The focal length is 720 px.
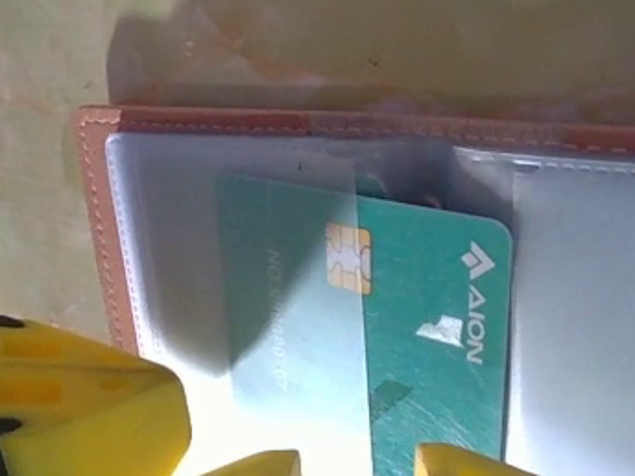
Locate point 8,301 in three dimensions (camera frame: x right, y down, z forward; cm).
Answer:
(-8.4, 1.7, 19.9)

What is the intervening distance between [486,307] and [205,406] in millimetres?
75

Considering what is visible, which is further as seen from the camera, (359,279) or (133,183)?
(133,183)

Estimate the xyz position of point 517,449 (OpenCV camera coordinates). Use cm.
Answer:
(3.1, 3.3, 11.2)

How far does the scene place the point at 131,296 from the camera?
16.4cm

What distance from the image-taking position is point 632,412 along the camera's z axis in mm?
98

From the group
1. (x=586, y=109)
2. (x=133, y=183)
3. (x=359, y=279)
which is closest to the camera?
(x=586, y=109)

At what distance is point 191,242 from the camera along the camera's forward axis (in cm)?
14.6

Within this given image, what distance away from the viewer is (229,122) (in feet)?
0.44

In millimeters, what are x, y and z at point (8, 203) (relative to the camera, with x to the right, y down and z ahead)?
(-78, -9, 185)

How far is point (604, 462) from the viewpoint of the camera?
0.10m

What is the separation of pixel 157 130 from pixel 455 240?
6.6cm

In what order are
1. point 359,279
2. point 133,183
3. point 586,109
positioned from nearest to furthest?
point 586,109 → point 359,279 → point 133,183

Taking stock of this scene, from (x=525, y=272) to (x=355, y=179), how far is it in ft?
0.10

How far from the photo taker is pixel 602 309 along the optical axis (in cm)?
9.7

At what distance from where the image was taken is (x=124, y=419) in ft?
0.40

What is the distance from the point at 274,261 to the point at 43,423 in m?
0.05

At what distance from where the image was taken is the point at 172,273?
0.15m

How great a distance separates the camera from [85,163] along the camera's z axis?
0.531 ft

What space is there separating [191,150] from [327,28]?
3.8 centimetres

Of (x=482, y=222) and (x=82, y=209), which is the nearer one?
(x=482, y=222)

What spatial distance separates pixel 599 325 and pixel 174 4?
9.3cm

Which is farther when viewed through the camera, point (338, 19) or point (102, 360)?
point (102, 360)
